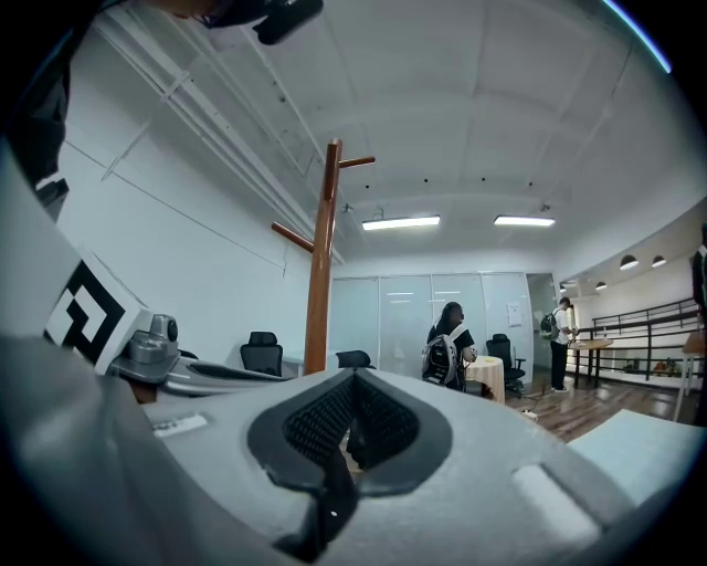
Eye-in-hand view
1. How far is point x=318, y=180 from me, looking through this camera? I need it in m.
~2.581 metres
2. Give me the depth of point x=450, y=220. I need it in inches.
~125.7 inches
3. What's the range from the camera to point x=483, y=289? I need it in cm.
~289.2 centimetres
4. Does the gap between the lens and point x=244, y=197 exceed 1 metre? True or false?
true
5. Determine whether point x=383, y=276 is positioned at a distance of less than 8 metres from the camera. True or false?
true
